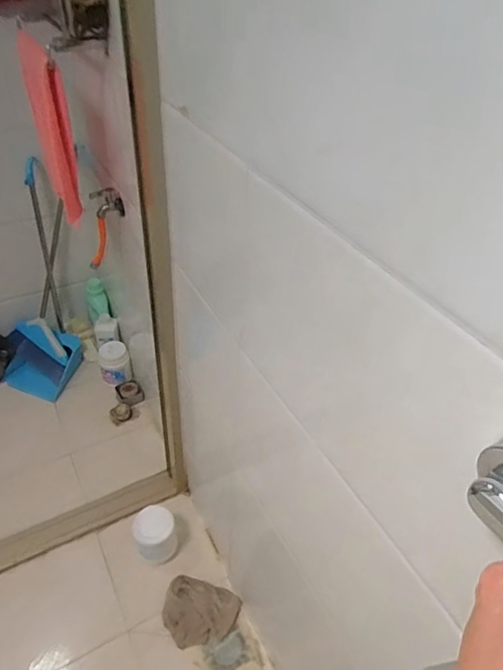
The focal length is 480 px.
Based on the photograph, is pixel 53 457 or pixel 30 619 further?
pixel 53 457

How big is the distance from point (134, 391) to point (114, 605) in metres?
0.699

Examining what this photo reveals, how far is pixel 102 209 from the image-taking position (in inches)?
46.25

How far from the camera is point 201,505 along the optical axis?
4.604 feet

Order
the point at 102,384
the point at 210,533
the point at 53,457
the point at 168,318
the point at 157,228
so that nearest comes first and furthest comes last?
the point at 157,228
the point at 168,318
the point at 210,533
the point at 53,457
the point at 102,384

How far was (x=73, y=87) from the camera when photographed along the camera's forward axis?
3.978ft

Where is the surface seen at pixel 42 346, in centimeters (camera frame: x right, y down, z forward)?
(-78.1, 4.3, 180.0)

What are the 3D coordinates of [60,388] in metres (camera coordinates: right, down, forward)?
(-0.700, 0.197, 1.763)

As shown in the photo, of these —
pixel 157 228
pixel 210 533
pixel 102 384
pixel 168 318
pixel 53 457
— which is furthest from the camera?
pixel 102 384

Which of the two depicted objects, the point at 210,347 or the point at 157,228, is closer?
the point at 157,228

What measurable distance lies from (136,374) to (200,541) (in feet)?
2.192

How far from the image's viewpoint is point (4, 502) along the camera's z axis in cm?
140.4

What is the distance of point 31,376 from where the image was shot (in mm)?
1750

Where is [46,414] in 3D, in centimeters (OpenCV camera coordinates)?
(-71.6, 27.8, 167.9)

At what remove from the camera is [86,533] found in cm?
135.8

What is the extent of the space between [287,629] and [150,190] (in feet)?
3.452

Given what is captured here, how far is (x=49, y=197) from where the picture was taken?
4.911 feet

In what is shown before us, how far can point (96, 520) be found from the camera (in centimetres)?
138.4

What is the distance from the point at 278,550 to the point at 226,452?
28.4cm

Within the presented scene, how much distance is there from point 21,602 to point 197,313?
888 mm

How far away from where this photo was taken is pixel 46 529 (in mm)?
1362

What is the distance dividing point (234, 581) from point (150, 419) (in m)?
0.644

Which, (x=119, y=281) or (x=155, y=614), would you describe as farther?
(x=119, y=281)
